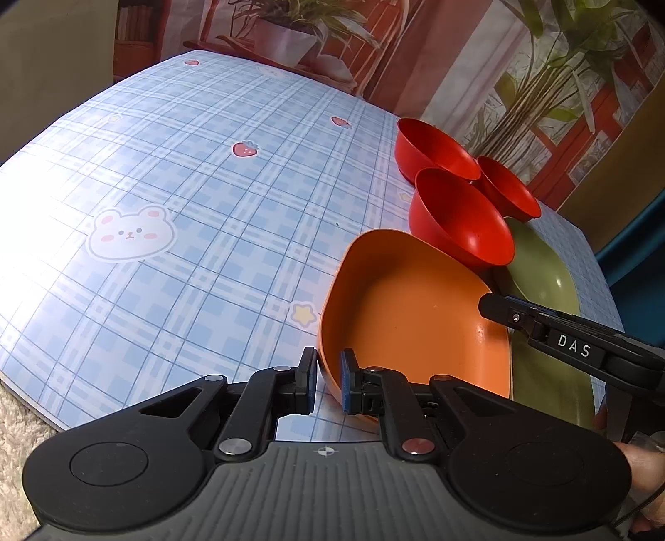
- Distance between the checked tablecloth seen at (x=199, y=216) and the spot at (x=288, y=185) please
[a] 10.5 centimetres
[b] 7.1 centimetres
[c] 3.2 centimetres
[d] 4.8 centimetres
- a
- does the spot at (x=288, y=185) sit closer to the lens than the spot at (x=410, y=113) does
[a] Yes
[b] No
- a
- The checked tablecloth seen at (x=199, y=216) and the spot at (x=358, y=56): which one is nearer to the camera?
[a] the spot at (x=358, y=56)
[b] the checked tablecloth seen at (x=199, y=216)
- b
